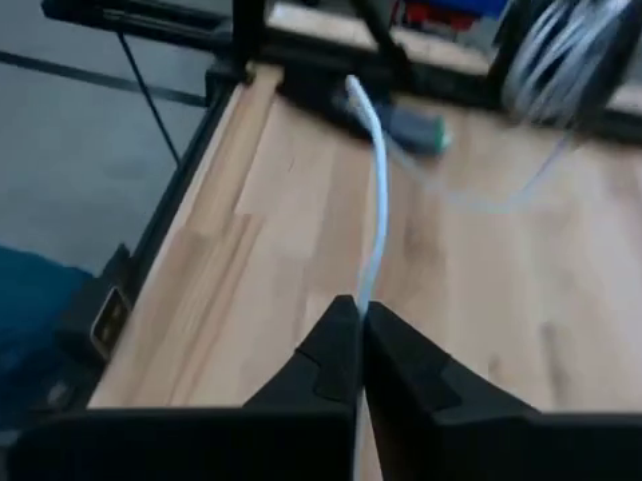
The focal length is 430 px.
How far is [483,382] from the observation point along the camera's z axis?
2.60 inches

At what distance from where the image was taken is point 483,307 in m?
0.410

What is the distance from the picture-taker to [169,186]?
1.443 feet

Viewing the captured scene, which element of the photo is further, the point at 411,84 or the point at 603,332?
the point at 411,84

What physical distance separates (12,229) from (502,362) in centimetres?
135.4

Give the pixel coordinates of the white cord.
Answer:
(365, 290)

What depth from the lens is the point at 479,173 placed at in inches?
20.90

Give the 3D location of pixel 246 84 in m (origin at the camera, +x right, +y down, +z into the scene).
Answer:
(-0.096, -0.203, 0.563)

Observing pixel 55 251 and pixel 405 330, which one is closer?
pixel 405 330

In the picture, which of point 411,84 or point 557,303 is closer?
point 557,303

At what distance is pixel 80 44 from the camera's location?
180.4 cm

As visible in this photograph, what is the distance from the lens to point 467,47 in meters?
0.706

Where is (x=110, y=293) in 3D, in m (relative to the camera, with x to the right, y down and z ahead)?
(-0.149, 0.037, 0.303)

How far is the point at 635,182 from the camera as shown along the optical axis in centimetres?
57.0

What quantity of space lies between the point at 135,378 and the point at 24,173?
52.97 inches

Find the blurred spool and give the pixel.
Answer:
[571,48]

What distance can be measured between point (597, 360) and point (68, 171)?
1.496 m

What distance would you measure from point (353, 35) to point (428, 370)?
26.88 inches

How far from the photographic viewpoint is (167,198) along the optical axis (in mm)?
429
